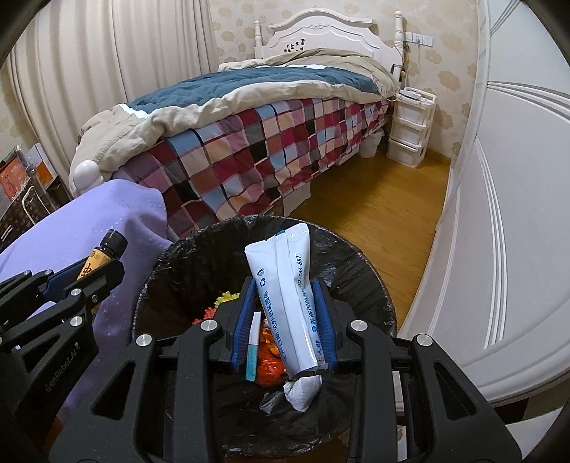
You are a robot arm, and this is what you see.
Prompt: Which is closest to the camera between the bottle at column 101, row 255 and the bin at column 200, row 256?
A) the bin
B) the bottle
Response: B) the bottle

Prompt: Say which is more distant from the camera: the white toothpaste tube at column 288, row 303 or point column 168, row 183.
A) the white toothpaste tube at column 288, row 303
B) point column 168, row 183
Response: B) point column 168, row 183

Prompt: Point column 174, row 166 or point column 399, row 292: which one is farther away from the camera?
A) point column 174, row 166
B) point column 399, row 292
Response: B) point column 399, row 292

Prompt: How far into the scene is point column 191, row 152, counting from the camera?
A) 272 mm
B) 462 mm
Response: B) 462 mm

